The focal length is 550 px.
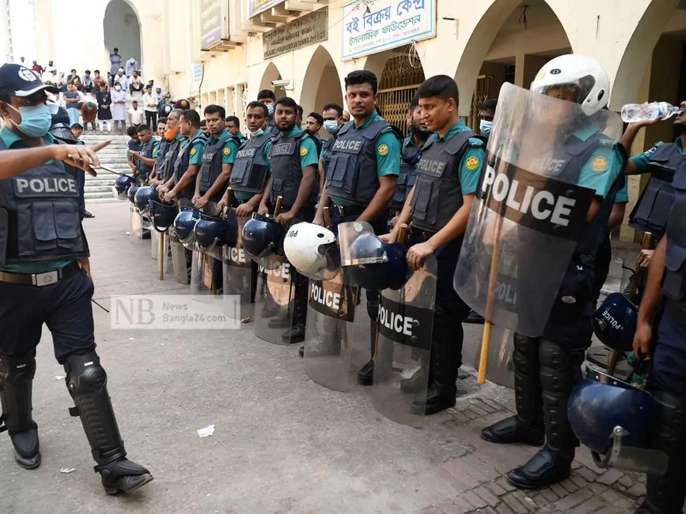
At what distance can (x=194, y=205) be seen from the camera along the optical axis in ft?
19.1

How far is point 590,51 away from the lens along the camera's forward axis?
5983 mm

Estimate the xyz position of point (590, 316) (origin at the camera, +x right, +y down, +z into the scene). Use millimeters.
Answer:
(1129, 272, 2529)

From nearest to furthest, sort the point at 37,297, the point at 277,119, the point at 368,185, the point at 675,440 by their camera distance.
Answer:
the point at 675,440
the point at 37,297
the point at 368,185
the point at 277,119

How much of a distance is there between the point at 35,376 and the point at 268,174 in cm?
256

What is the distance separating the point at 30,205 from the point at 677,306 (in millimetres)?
2677

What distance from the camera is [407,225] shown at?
3.30 m

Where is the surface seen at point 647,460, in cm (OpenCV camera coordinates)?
(111, 74, 201)

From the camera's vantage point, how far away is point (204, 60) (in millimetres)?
18984

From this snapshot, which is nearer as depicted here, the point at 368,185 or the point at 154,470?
the point at 154,470

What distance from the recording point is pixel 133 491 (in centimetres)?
255

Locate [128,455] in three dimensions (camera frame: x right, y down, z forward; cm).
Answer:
(-112, 104, 285)

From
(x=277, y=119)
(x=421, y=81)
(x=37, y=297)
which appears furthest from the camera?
(x=421, y=81)

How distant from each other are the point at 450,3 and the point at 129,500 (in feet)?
24.7

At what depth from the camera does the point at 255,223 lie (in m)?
4.31

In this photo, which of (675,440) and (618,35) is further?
(618,35)

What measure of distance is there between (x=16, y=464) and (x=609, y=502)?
9.51 feet

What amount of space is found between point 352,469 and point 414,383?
2.30 ft

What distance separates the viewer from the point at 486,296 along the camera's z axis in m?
2.32

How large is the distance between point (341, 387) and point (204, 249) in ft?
6.97

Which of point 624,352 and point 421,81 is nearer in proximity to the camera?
point 624,352

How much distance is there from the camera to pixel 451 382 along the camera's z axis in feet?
11.1

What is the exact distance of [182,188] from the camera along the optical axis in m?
6.31
